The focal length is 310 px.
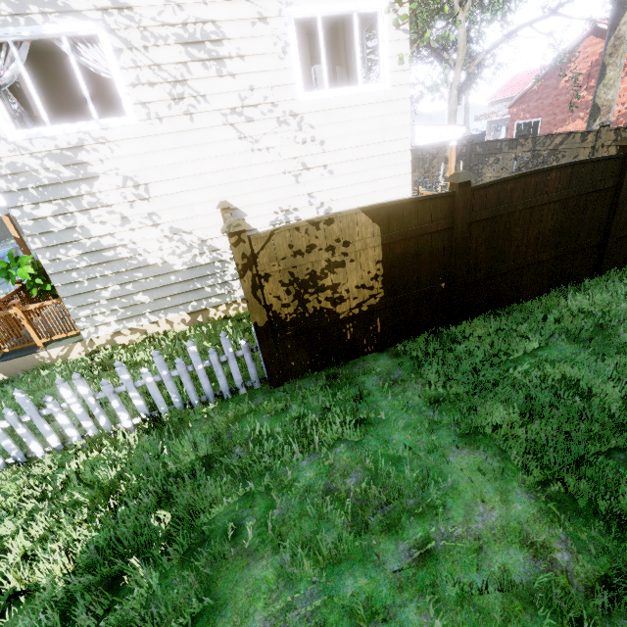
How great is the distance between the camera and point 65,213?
5.77m

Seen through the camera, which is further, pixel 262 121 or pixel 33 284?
pixel 33 284

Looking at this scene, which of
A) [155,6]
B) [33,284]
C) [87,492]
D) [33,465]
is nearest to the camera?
[87,492]

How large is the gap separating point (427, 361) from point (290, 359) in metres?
2.09

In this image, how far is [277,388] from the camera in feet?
15.8

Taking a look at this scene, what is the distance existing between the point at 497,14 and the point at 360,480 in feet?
74.5

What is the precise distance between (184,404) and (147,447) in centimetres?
72

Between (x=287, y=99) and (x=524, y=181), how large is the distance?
178 inches

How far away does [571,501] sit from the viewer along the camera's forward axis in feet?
9.34

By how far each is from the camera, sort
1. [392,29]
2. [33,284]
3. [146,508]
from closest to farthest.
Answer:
[146,508]
[392,29]
[33,284]

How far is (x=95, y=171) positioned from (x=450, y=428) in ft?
23.2

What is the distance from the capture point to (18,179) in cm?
538

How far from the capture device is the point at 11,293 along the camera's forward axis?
7504mm

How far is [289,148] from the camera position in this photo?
21.2 ft

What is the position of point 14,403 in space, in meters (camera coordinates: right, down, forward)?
(-5.16, 1.54, 5.40)

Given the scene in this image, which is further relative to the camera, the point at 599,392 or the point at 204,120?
the point at 204,120

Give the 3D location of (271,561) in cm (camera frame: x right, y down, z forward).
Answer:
(-37, 221, 279)

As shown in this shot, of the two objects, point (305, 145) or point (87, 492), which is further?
point (305, 145)

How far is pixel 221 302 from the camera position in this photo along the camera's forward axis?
24.0 ft

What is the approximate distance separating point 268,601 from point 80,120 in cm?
1065

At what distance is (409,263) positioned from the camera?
482cm

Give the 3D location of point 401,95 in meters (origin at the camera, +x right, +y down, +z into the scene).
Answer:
(1.88, -4.67, 6.72)

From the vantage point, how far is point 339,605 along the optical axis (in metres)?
2.45
